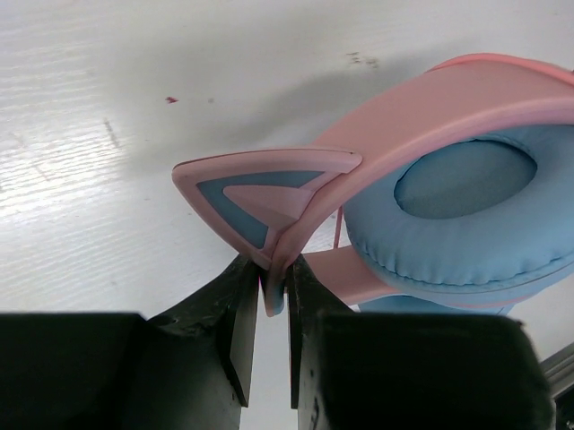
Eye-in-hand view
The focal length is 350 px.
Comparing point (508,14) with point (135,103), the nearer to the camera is point (135,103).
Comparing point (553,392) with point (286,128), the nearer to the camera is point (286,128).
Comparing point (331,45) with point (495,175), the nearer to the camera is point (495,175).
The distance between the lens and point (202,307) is nine centimetres.
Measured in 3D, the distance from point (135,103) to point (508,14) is thirty centimetres.
